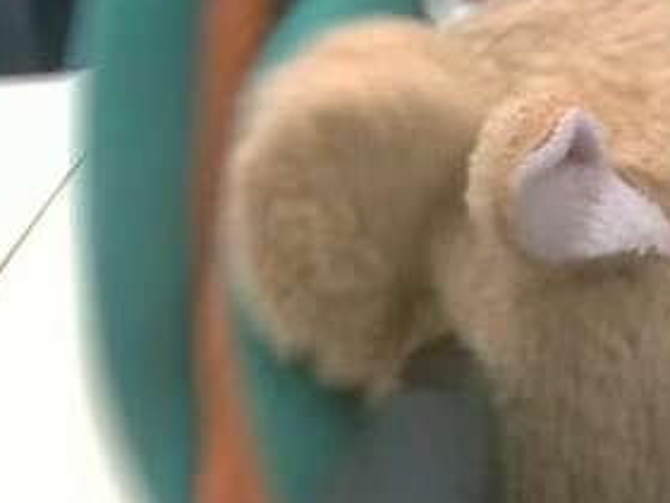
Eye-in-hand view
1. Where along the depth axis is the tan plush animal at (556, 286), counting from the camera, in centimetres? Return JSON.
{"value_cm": 8.1}
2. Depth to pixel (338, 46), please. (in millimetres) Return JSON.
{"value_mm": 89}
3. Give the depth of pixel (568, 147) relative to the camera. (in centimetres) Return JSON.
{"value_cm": 7.7}
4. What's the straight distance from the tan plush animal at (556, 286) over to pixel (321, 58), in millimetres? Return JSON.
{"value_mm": 30}
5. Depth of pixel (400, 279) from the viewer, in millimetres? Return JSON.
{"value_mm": 90}
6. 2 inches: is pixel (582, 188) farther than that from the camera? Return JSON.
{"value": true}
